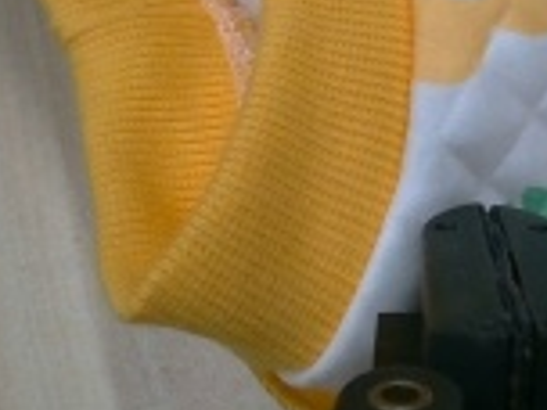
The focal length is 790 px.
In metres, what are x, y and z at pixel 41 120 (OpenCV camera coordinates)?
(-0.043, -0.016, 0.159)

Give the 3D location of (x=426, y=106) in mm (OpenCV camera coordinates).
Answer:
(17, -11, 86)

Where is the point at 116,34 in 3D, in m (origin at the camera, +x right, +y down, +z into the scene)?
(-0.018, -0.020, 0.098)

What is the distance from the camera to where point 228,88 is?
0.096 metres

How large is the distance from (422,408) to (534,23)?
4.8 cm

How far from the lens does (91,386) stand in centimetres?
13.2

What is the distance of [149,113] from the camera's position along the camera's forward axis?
0.094 m

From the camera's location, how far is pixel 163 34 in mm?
99

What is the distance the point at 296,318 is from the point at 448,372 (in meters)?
0.020

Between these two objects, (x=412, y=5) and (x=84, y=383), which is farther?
(x=84, y=383)

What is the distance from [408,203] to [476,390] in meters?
0.024

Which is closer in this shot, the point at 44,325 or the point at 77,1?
the point at 77,1

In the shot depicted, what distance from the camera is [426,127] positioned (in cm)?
8.6

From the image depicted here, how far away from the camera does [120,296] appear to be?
0.086 meters

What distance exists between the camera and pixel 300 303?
0.085m

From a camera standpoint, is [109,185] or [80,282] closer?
[109,185]

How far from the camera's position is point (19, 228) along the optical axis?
150mm

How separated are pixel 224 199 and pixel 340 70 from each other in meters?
0.020

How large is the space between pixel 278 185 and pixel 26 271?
0.253 feet

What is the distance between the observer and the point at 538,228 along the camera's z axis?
0.086 meters
